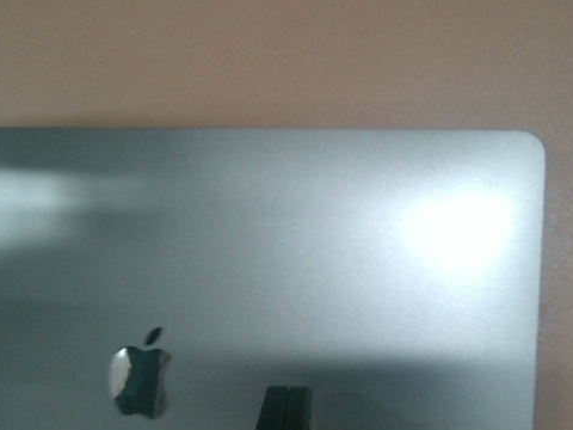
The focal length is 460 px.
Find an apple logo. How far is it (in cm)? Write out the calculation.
Position in the image: (136, 385)
Endpoints: (135, 412), (140, 349)
Span in pixels = √((140 − 135)² + (412 − 349)²) = 63 px
Physical span ≈ 2.6 cm
Distance = focal length × physical span ÷ span in pixels = 460 × 2.6 ÷ 63 = 19.0 cm
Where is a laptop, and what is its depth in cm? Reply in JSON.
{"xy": [357, 265], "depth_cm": 17.8}
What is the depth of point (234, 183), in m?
0.191
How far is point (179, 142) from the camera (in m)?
0.198
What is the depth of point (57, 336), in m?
0.199
